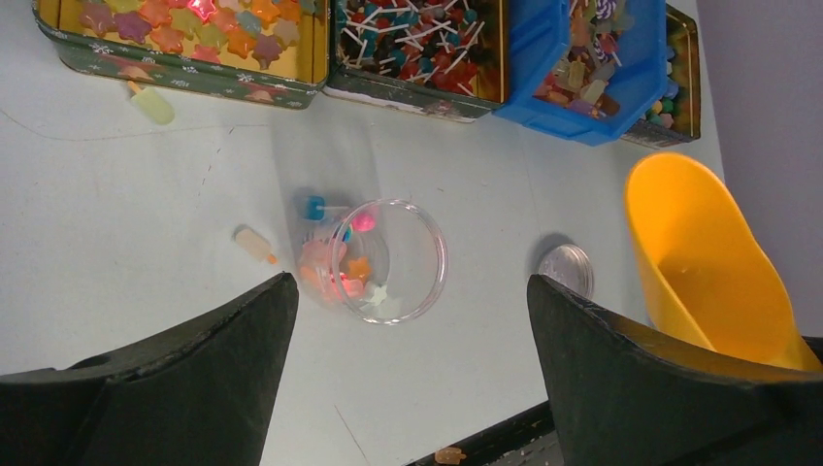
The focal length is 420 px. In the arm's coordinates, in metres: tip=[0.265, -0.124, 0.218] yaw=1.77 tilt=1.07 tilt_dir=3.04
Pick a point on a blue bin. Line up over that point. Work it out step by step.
Blue bin: at (641, 65)
Going straight down, the gripper lands at: (287, 282)
Error right in the image ~ 0.334 m
Error up in the image ~ 0.222 m
Image right, in the arm's axes = (cos(yaw), sin(yaw)) = (cos(1.77), sin(1.77)) = (-0.198, 0.980)
Image up, in the arm's axes = (-sin(yaw), cos(yaw)) = (-0.980, -0.198)
Move = error right * image right + error up * image up = 0.334 * (-0.198, 0.980) + 0.222 * (-0.980, -0.198) = (-0.284, 0.283) m
Target = tip + move = (0.265, -0.124) + (-0.284, 0.283) = (-0.019, 0.159) m
Distance to move = sqrt((-0.284)**2 + 0.283**2) = 0.401 m
Lined up before the move (within 0.02 m)? 0.401 >= 0.02, so no
